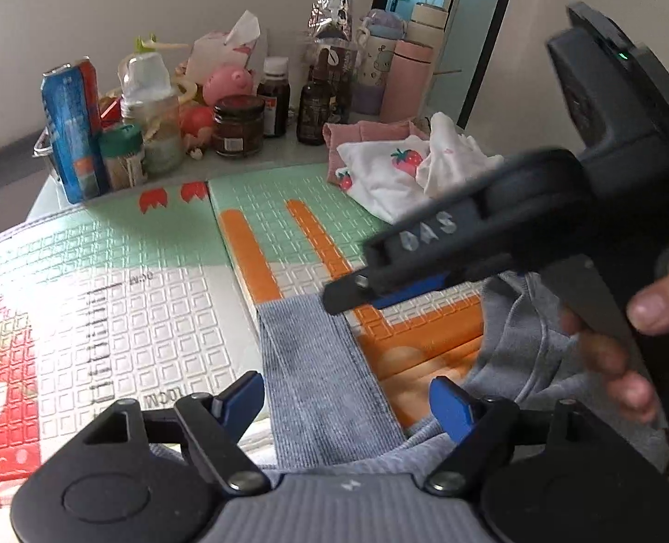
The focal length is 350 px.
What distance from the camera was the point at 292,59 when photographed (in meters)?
0.467

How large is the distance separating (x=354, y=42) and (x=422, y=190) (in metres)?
0.405

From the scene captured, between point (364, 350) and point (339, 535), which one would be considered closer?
point (339, 535)

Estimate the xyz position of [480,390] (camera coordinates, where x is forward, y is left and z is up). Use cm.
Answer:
(20.3, -9.5, -7.7)

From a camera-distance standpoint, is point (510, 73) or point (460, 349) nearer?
point (460, 349)

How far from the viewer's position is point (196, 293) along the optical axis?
0.261 m

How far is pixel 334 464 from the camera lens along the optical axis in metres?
0.159

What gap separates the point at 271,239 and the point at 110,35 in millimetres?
991

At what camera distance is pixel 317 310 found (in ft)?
0.771

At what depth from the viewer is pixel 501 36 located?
4.262 feet

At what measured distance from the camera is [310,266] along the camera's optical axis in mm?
298

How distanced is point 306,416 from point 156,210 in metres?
0.269

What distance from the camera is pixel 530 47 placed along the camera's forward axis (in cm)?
122.4

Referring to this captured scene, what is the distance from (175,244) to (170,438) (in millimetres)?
250

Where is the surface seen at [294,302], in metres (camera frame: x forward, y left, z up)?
(0.239, 0.028, -0.021)

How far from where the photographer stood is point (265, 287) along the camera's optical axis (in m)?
0.274

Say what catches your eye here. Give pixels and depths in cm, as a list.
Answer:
- patterned play mat [140, 270]: 26.9 cm
- grey sweater [523, 339]: 23.8 cm
- blue can [71, 123]: 27.3 cm
